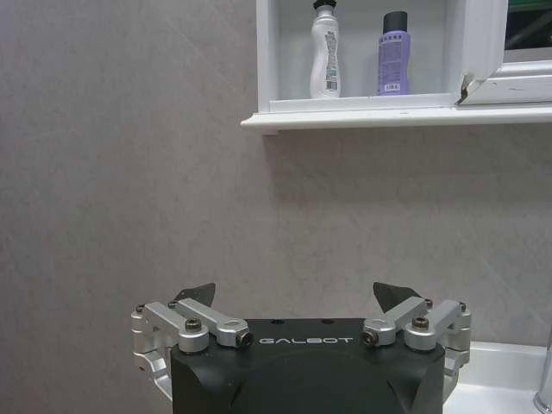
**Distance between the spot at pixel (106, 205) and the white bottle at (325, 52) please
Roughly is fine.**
50 centimetres

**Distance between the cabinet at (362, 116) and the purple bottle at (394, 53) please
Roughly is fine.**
11 centimetres

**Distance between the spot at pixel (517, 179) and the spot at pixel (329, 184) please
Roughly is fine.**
29 centimetres

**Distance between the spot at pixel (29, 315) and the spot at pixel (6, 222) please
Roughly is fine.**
21 centimetres

